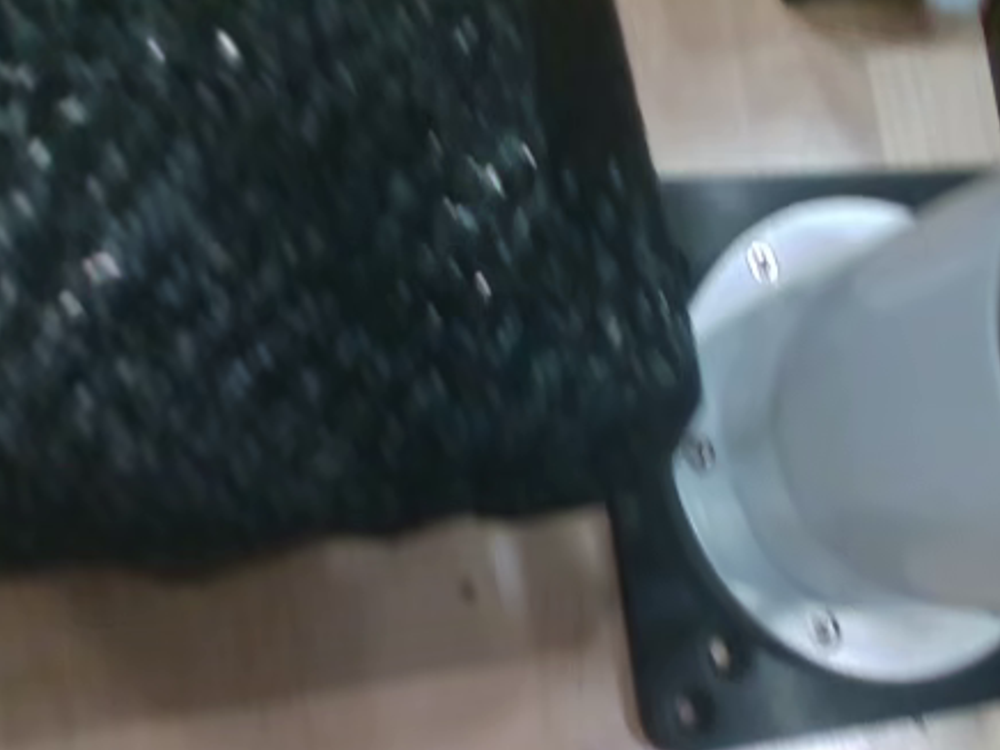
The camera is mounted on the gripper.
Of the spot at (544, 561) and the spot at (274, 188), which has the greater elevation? The spot at (274, 188)
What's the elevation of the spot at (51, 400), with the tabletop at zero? 4in
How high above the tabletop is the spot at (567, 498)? 3in
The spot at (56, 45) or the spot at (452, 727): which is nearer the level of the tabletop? The spot at (452, 727)
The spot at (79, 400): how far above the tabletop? 4in
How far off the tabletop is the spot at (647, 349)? 4in
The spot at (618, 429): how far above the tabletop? 4in
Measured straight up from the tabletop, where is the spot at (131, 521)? 4in
